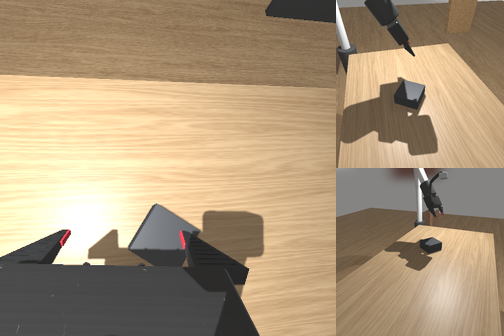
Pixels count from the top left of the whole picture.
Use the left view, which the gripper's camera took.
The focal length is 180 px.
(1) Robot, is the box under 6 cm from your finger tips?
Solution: no
